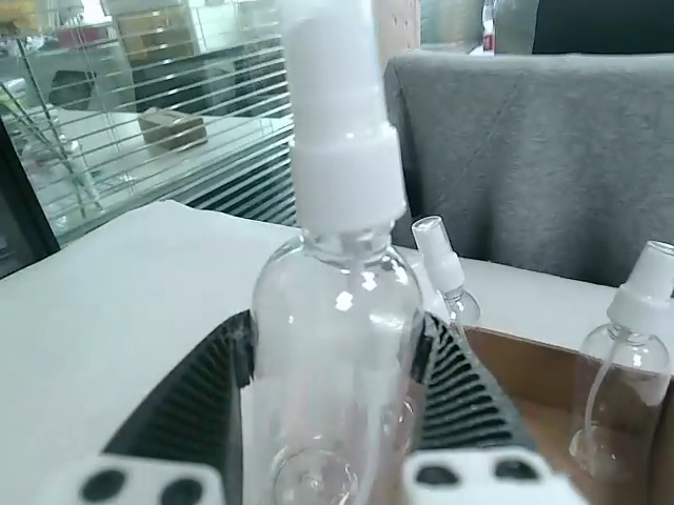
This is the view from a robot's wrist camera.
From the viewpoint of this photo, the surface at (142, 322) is 49.3cm away.
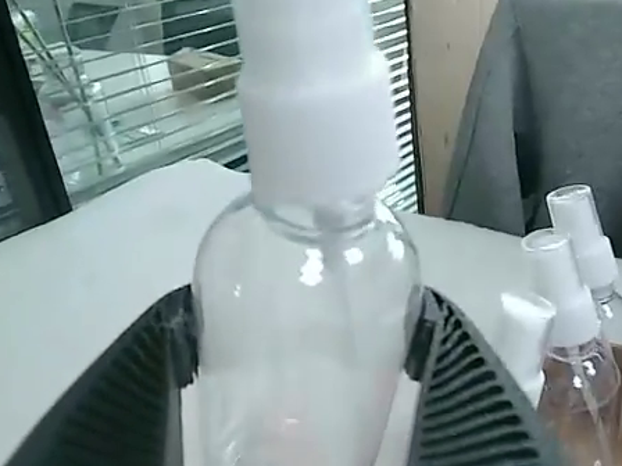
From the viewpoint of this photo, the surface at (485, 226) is 57.6cm away.
